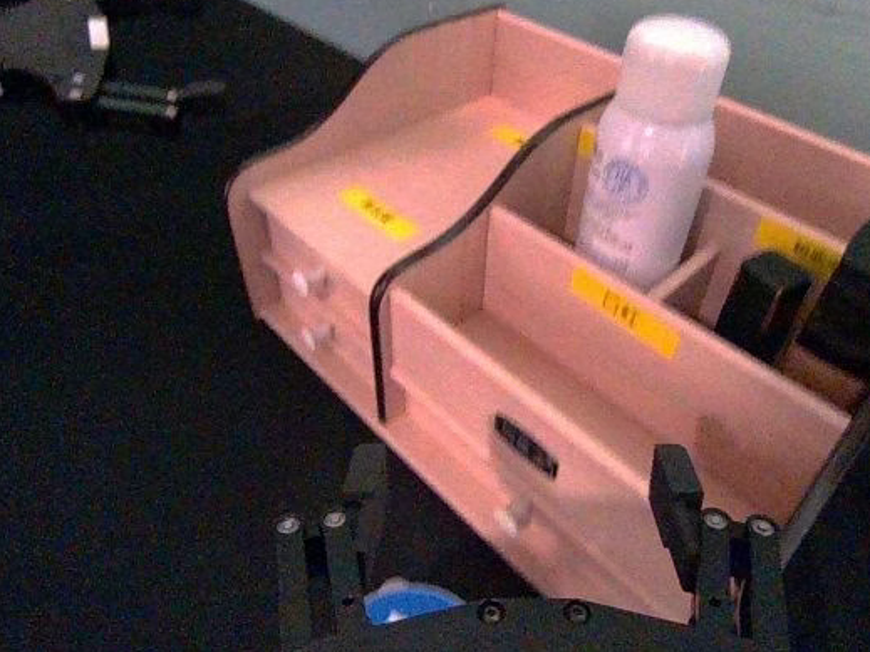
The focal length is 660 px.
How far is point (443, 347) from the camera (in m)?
0.252
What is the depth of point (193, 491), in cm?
29.0
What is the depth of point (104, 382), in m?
0.332
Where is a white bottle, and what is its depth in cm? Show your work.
Pixel: (654, 129)
Edge pixels: (617, 273), (689, 18)
Span in pixels = sqrt((689 - 617)^2 + (273 - 18)^2) = 265 px
Actual span: about 9.8 cm
Distance from the camera = focal length * actual span / span in pixels = 660 * 9.8 / 265 = 24.4 cm
